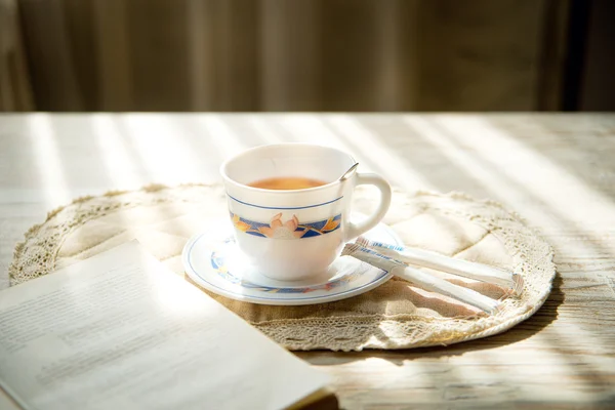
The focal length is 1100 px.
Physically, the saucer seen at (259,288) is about 139 mm in length.
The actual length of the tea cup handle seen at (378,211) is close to 46 mm.
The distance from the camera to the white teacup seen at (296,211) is 710 mm.
